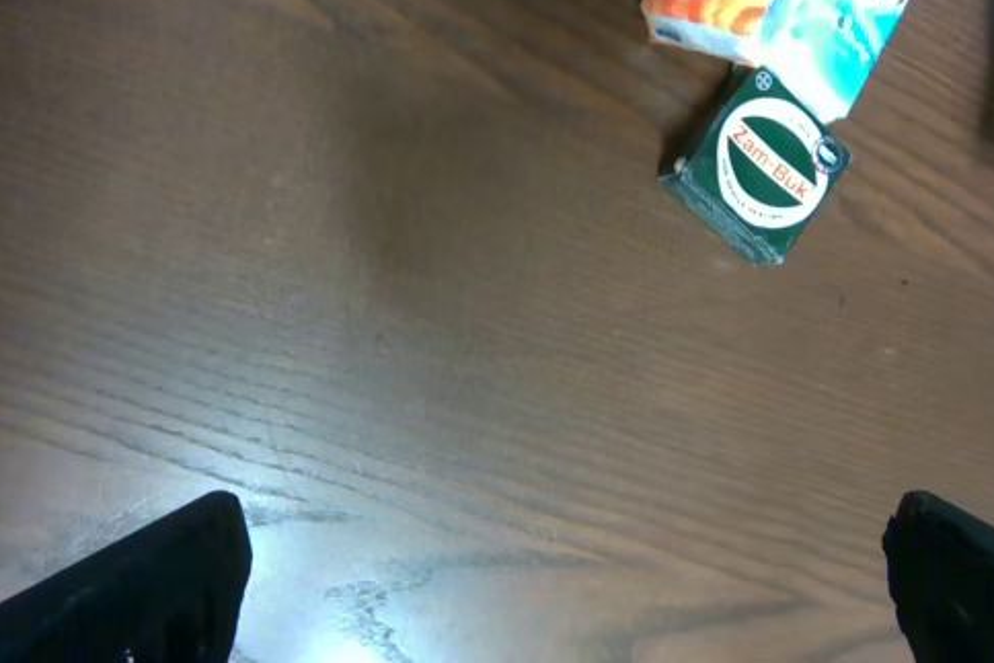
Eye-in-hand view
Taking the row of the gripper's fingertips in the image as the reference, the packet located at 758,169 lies above it.
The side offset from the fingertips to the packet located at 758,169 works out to 8.4 centimeters right.
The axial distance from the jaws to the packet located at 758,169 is 20.9 centimeters.
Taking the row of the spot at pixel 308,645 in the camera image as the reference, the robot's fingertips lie above it.
